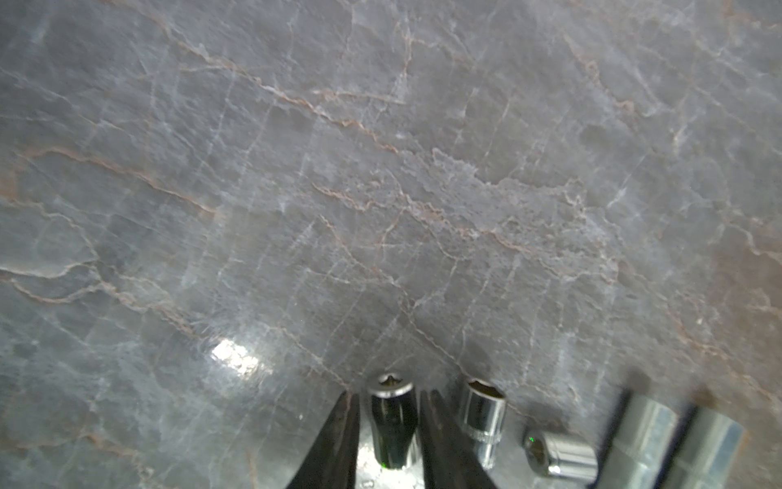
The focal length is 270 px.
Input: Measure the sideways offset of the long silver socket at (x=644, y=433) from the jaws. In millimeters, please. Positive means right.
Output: 104
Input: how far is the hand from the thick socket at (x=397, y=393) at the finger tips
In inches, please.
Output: 0.3
